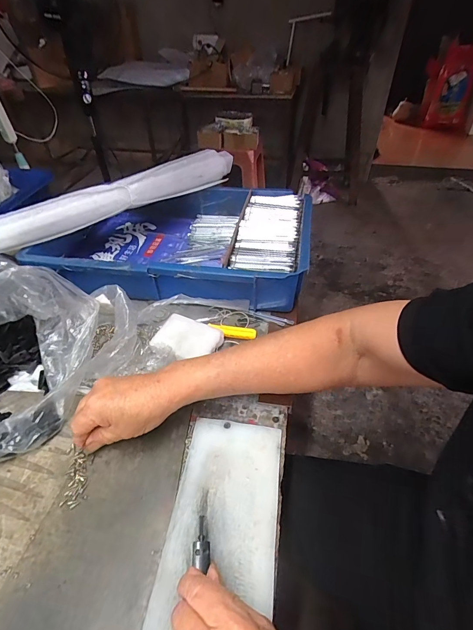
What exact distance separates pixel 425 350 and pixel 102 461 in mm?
322

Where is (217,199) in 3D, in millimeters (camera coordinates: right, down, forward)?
(-37, -224, 666)

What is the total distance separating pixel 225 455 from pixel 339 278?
133.5cm

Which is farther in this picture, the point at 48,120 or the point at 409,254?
the point at 48,120

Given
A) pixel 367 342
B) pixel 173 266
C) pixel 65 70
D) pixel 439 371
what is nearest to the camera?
pixel 439 371

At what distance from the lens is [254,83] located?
1.57 m

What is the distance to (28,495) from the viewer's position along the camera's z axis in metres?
0.33

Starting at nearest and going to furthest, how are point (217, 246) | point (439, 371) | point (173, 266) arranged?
1. point (439, 371)
2. point (173, 266)
3. point (217, 246)

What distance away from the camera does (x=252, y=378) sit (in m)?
0.34

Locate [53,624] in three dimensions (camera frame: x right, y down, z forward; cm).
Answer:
(-13.8, 23.5, 25.8)

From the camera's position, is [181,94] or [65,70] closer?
[65,70]

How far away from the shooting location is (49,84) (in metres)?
1.73

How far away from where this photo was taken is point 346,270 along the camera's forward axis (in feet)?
5.22

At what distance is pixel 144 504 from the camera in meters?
0.32

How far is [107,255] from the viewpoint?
0.62 meters

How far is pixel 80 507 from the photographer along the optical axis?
12.53 inches

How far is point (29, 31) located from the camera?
1329 millimetres

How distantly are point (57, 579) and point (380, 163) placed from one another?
2467 mm

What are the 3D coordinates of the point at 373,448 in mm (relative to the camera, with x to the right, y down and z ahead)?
(396, 388, 984)

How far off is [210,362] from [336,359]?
12.3cm

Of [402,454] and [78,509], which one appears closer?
[78,509]

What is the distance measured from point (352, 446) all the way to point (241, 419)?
0.75 m

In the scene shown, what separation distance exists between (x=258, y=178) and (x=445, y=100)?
4.651 ft
